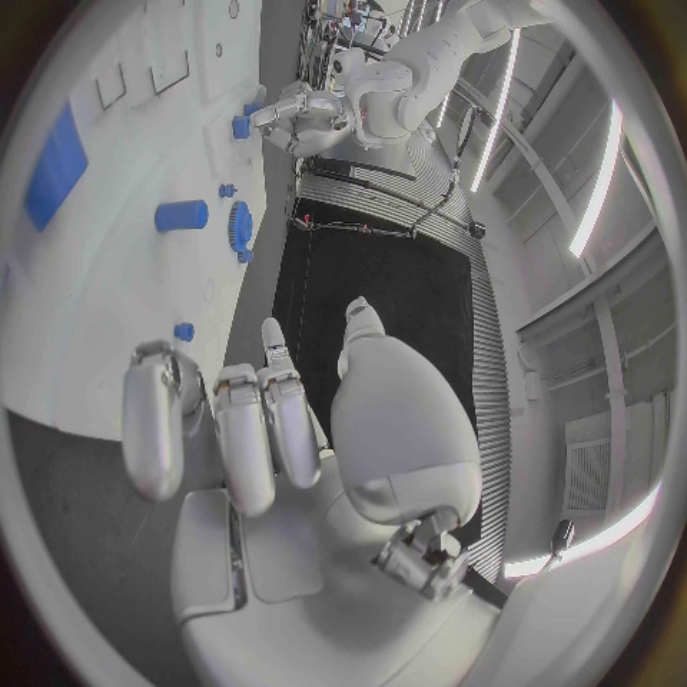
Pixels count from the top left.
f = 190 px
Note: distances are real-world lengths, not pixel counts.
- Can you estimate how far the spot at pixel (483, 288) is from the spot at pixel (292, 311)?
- Roughly 1.717 m
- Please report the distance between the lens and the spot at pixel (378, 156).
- Roughly 0.589 m
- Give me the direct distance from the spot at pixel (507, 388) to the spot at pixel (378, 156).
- Roughly 1.833 m
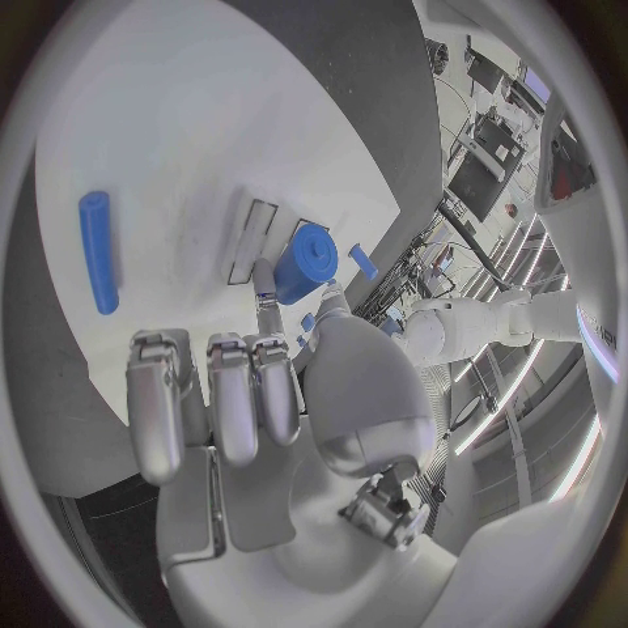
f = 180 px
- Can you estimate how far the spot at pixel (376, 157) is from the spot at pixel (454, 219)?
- Roughly 0.519 m
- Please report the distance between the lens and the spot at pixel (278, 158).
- Roughly 0.092 m
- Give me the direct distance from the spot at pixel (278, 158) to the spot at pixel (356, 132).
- Roughly 0.072 m
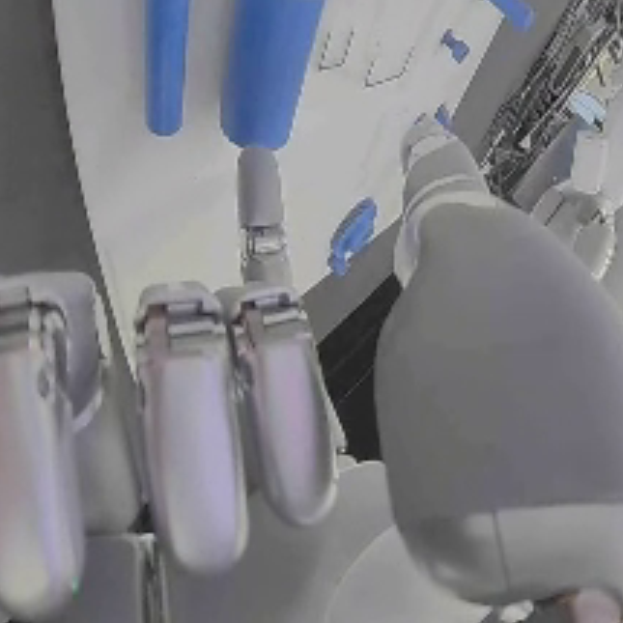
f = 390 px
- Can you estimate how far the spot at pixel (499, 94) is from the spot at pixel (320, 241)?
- Roughly 0.390 m
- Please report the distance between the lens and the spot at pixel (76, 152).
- Roughly 0.131 m
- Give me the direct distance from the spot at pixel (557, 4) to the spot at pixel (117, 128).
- Roughly 0.614 m
